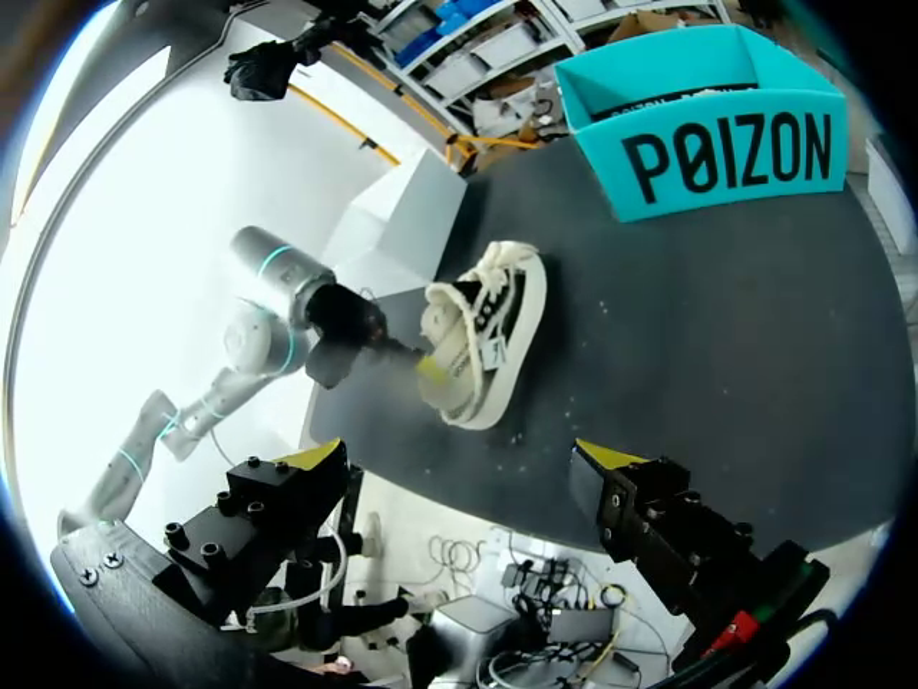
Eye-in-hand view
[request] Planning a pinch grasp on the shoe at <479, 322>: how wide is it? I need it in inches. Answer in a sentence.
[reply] Measured across, the shoe at <479, 322> comes to 5 inches.
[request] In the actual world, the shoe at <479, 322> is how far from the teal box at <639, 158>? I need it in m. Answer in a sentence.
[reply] Between the shoe at <479, 322> and the teal box at <639, 158>, the distance is 0.26 metres.
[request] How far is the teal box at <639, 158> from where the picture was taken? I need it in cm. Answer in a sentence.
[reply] The teal box at <639, 158> has a depth from the camera of 24 centimetres.
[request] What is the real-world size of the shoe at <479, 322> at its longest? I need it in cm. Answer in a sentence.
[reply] The overall length of the shoe at <479, 322> works out to 24 centimetres.
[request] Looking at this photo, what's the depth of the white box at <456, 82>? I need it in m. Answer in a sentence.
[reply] The distance from the camera to the white box at <456, 82> is 1.64 metres.
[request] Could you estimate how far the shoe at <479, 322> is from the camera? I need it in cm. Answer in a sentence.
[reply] Seen from the camera, the shoe at <479, 322> lies at a depth of 34 centimetres.
